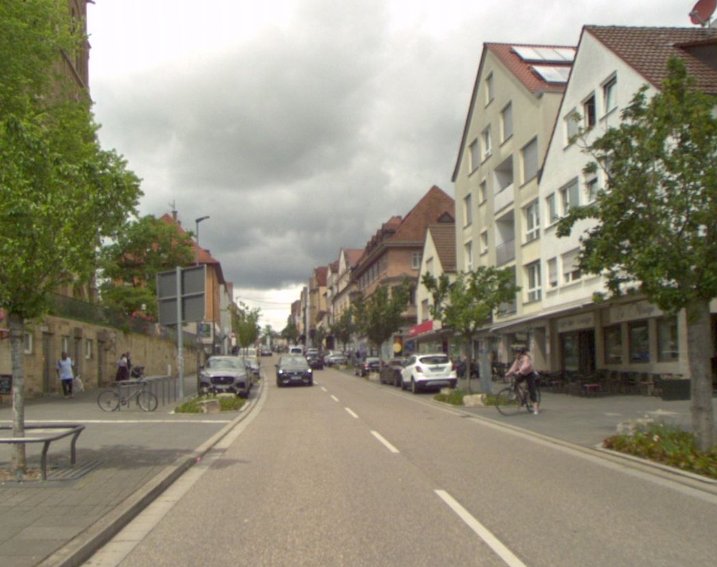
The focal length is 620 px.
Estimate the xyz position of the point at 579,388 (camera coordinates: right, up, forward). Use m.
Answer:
(8.52, -4.18, 24.64)

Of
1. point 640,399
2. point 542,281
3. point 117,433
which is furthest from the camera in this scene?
point 542,281

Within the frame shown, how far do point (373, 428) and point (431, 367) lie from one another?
1076cm

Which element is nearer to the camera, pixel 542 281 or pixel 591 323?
pixel 591 323

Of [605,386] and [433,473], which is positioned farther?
[605,386]

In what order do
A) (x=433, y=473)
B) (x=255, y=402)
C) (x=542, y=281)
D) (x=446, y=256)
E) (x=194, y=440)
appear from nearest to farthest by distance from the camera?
1. (x=433, y=473)
2. (x=194, y=440)
3. (x=255, y=402)
4. (x=542, y=281)
5. (x=446, y=256)

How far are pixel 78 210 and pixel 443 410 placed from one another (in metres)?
13.5

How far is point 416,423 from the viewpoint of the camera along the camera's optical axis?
15119mm

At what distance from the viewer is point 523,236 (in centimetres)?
3019

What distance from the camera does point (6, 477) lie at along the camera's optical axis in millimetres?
7868

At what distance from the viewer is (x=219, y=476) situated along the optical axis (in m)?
8.63

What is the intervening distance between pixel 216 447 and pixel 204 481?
10.5 feet

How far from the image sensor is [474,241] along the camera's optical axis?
36.7 meters

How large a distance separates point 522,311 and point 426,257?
17.8m

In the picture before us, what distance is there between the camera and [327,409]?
19.2 meters

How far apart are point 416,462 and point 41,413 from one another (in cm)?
1260

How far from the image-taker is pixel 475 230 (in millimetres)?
36660

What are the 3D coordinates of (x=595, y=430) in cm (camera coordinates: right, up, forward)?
(496, -312, 1321)

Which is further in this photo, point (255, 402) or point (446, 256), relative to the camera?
point (446, 256)

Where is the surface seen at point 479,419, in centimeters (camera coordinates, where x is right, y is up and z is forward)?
(305, -353, 1595)

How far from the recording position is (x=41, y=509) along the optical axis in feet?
20.4

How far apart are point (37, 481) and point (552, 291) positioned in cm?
2246

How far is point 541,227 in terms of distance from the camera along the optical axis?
1135 inches
